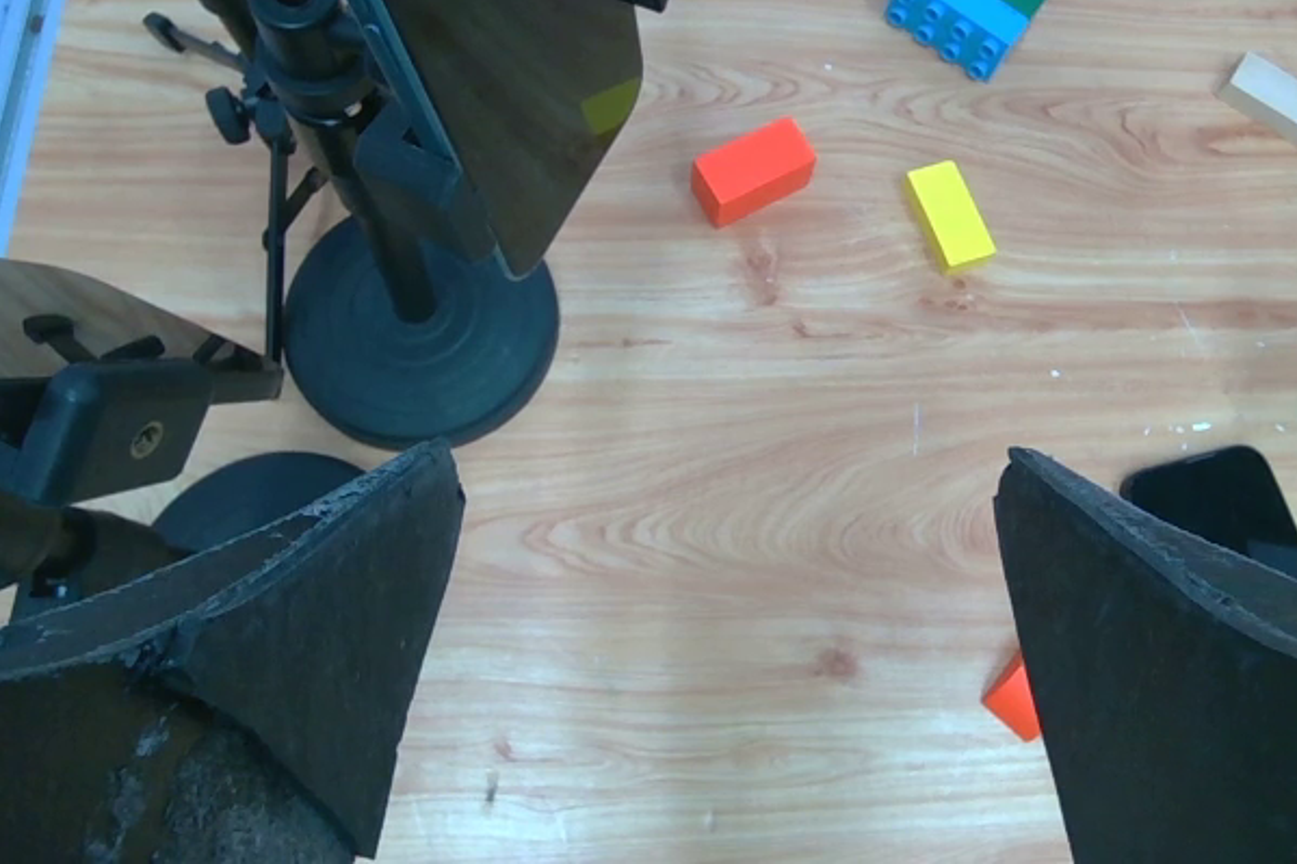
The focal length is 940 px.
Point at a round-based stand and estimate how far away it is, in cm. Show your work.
Pixel: (410, 382)
Edge pixels: (286, 313), (543, 377)
Span in the image = sqrt((543 - 286)^2 + (377 - 313)^2) = 265 px
True span: about 10.6 cm
Distance from the camera = focal length * true span / span in the image = 940 * 10.6 / 265 = 37.6 cm
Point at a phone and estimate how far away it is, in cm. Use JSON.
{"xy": [1207, 494], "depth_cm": 40.1}
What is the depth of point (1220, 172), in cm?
46.4
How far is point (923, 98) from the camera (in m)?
0.460
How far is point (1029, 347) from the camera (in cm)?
42.3
